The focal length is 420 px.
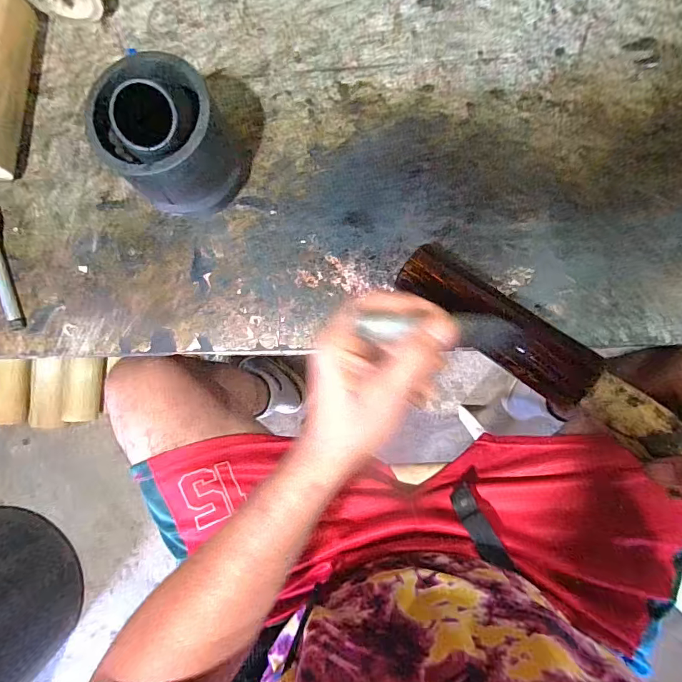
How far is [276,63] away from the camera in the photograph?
1.436 feet

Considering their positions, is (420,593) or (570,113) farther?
(570,113)

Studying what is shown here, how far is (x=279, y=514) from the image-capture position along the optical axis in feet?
0.930

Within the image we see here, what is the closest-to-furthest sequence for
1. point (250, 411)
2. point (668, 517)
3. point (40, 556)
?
point (668, 517) → point (250, 411) → point (40, 556)

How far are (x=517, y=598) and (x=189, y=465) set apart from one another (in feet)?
1.062

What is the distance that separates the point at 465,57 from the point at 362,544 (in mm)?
500

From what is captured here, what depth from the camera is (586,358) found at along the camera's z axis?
0.329m

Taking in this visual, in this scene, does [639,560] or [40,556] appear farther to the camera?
[40,556]

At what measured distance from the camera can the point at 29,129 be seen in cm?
43.9

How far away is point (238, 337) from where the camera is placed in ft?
1.378

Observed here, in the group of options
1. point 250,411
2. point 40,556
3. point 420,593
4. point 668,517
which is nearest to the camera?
point 420,593

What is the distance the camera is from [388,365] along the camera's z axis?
0.856 ft

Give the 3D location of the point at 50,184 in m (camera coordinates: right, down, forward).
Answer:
(-0.306, -0.164, 0.438)

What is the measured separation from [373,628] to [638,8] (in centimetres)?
61.2

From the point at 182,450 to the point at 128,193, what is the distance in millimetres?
274

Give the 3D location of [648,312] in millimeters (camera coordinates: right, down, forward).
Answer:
(290, -27, 405)

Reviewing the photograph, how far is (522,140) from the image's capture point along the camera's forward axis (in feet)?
1.374

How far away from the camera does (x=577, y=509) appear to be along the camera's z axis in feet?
1.398

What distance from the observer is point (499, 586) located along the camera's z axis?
1.162ft

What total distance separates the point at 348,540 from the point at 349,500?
58mm

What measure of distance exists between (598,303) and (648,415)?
134mm

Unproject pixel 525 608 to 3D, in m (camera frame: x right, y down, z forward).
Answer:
(0.141, 0.205, 0.327)
